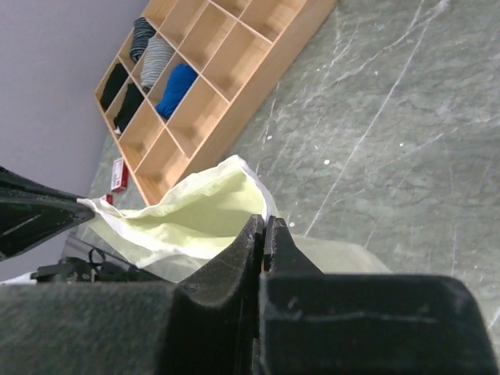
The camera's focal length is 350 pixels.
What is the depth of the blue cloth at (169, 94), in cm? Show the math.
True span ≈ 10.3 cm
Edges: (158, 112), (189, 66)
Span in pixels = sqrt((189 - 158)^2 + (112 - 66)^2) = 55 px
Depth = focal length * true span / span in pixels = 350 * 10.3 / 55 = 65.5 cm
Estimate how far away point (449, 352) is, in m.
0.03
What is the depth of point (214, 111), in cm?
62.1
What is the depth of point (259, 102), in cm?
55.8
